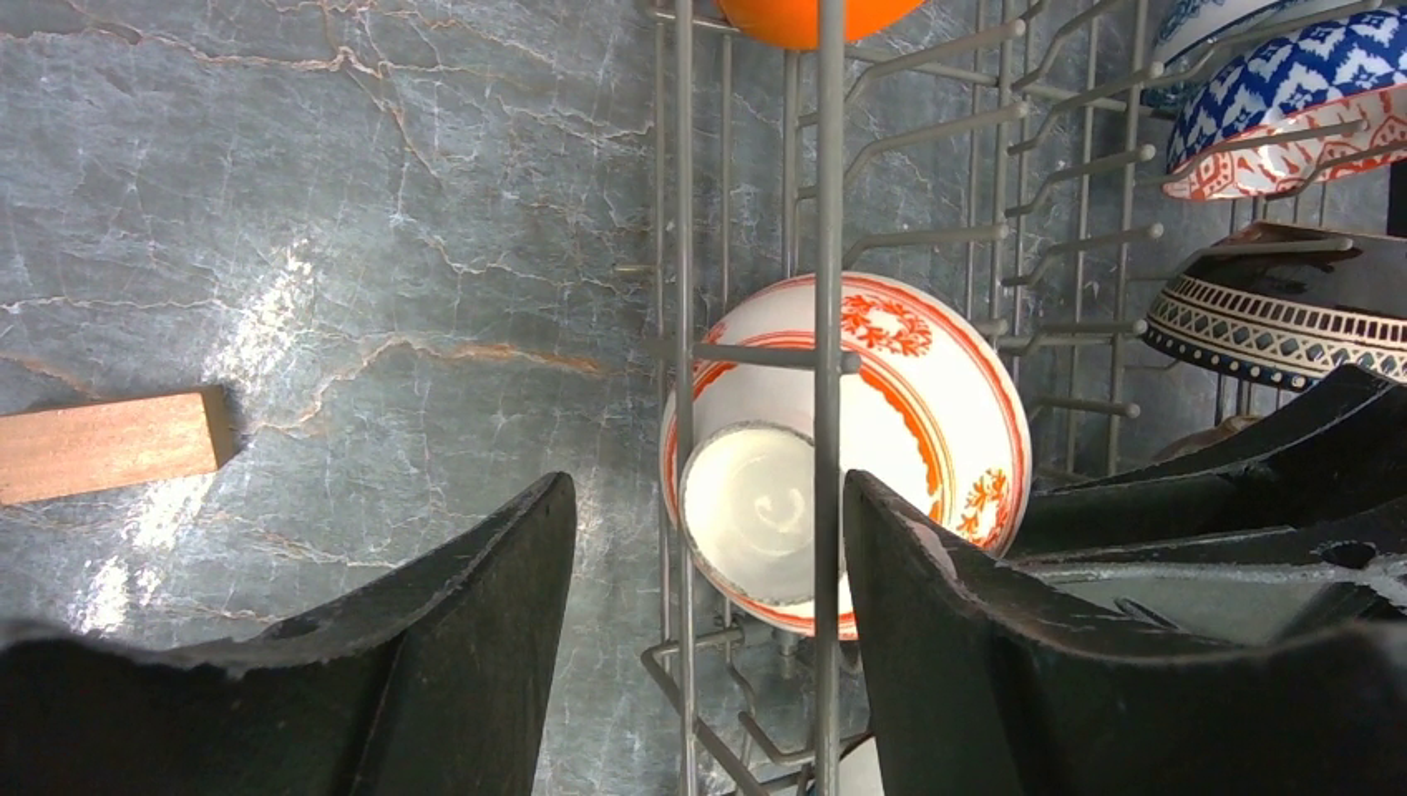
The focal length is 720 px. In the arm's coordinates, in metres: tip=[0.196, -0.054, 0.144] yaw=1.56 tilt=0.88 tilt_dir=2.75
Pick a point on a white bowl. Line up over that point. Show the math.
White bowl: pixel (934, 431)
Going straight down, the gripper lands at: (561, 421)
Gap right in the image ≈ 0.061 m
Gap up in the image ≈ 0.009 m
Image right, in the arm's axes = (cos(yaw), sin(yaw)) = (cos(1.56), sin(1.56)) = (0.011, 1.000)
Image up, in the arm's axes = (-sin(yaw), cos(yaw)) = (-1.000, 0.011)
Move = gap right · image right + gap up · image up = 0.061 · (0.011, 1.000) + 0.009 · (-1.000, 0.011) = (-0.008, 0.061) m
Goal = tip + move = (0.196, -0.054) + (-0.008, 0.061) = (0.188, 0.007) m
Distance to move = √((-0.008)² + 0.061²) = 0.062 m
Lined up already (within 0.02 m)? 0.062 ≥ 0.02, so no
